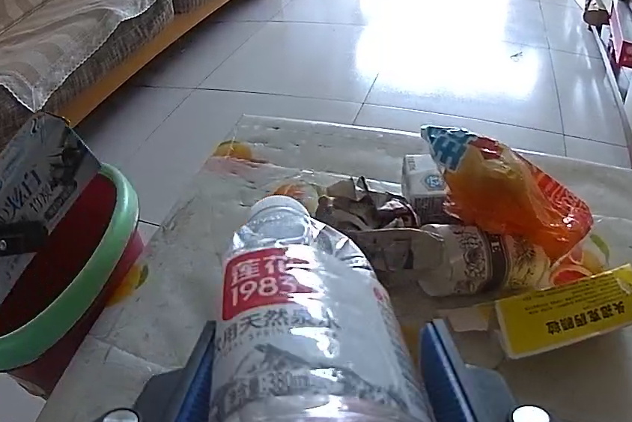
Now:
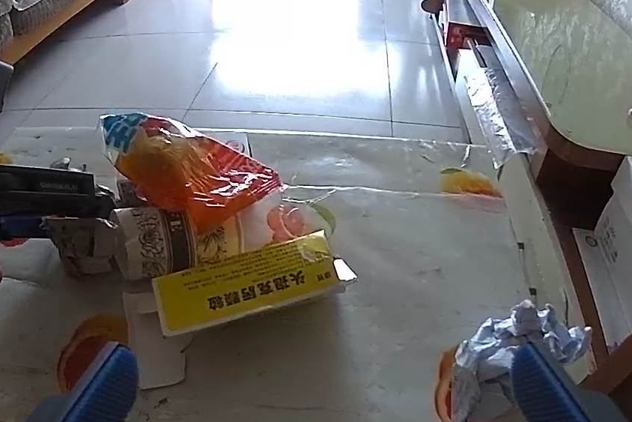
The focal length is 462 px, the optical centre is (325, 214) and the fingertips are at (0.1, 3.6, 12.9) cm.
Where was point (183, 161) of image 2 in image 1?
[526, 190]
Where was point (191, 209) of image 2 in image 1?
[537, 239]
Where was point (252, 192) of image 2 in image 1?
[582, 226]
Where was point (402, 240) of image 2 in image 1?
out of view
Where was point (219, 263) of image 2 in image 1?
[547, 288]
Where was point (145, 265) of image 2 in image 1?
[460, 283]
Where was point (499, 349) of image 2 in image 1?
out of view
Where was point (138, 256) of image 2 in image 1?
[461, 275]
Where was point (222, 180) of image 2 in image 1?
[555, 211]
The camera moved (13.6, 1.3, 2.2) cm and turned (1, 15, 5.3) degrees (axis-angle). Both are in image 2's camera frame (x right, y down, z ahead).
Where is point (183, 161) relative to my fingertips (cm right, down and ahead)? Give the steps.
Match in image 1: (526, 190)
Lens distortion: too large to triangulate
Estimated depth ≈ 26.7 cm
Right of the camera ≈ -8.6 cm
Down from the camera ≈ -3.2 cm
From the fingertips = (right, down, depth) − fingertips = (-8.6, -3.2, 26.7) − (0.1, 3.6, 12.9) = (-8.7, -6.8, 13.8) cm
Between the fingers? no
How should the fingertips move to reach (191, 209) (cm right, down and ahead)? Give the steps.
Match in image 1: (537, 239)
Lens distortion: too large to triangulate
Estimated depth ≈ 25.4 cm
Right of the camera ≈ -7.6 cm
Down from the camera ≈ -0.3 cm
From the fingertips = (right, down, depth) − fingertips = (-7.6, -0.3, 25.4) − (0.1, 3.6, 12.9) = (-7.7, -3.9, 12.5) cm
Between the fingers? no
